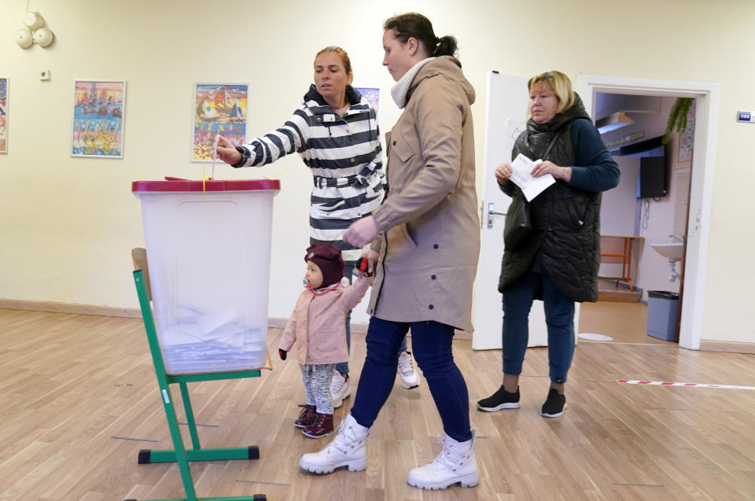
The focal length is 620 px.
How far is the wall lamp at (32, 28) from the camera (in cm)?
472.3
